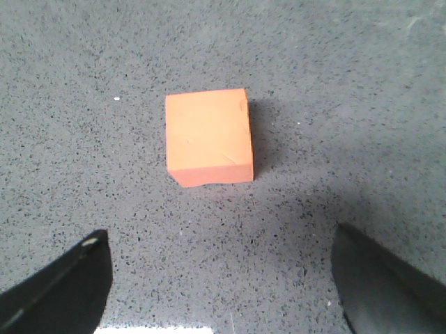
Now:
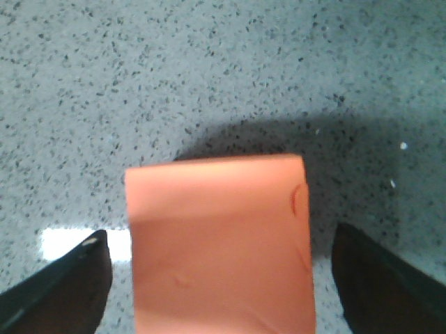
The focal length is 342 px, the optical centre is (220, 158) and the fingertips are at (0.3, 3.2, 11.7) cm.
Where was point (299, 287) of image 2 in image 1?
[243, 140]
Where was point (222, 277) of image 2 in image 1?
[208, 139]
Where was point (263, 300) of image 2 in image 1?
[227, 147]
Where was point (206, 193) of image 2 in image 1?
[201, 103]
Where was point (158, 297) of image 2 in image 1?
[179, 149]
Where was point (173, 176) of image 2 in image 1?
[187, 97]
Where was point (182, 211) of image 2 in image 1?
[190, 112]
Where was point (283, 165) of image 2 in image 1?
[235, 92]
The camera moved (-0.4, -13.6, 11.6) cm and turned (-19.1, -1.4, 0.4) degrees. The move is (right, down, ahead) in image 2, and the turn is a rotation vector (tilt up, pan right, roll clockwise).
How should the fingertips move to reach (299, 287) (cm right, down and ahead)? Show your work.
Same point in image 1: (243, 140)
Lens distortion: small
With the camera's turn undone = (243, 140) rotated by (19.1, 1.4, -0.4) degrees = (253, 19)
Shift in y = 19 - 287 = -268 px
Pixels from centre = 19 - 158 = -139 px
Depth = (focal length * move down - pixels from centre * move ahead) / shift = (342 * (-13.6) - (-139) * 11.6) / (-268) = (-4651.2 - (-1612.4)) / (-268) = -3038.8 / (-268) = 11.3 cm
Right of the camera = (x - centre x) * depth / focal length = (299 - 220) * 11.3 / 342 = 2.6 cm
Down from the camera = (y - centre y) * depth / focal length = (287 - 158) * 11.3 / 342 = 4.3 cm
Offset = (right, down, depth) - fingertips = (2.6, 4.3, 11.3) - (0.3, 3.2, 11.7) = (2.3, 1.1, -0.4) cm
Between the fingers? maybe
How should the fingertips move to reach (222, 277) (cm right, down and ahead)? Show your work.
Same point in image 1: (208, 139)
Lens distortion: small
With the camera's turn undone = (208, 139) rotated by (19.1, 1.4, -0.4) degrees = (215, 18)
Shift in y = 18 - 277 = -259 px
Pixels from centre = 18 - 158 = -140 px
Depth = (focal length * move down - pixels from centre * move ahead) / shift = (342 * (-13.6) - (-140) * 11.6) / (-259) = (-4651.2 - (-1624)) / (-259) = -3027.2 / (-259) = 11.7 cm
Right of the camera = (x - centre x) * depth / focal length = (222 - 220) * 11.7 / 342 = 0.1 cm
Down from the camera = (y - centre y) * depth / focal length = (277 - 158) * 11.7 / 342 = 4.1 cm
Offset = (right, down, depth) - fingertips = (0.1, 4.1, 11.7) - (0.3, 3.2, 11.7) = (-0.2, 0.9, 0.0) cm
Between the fingers? yes
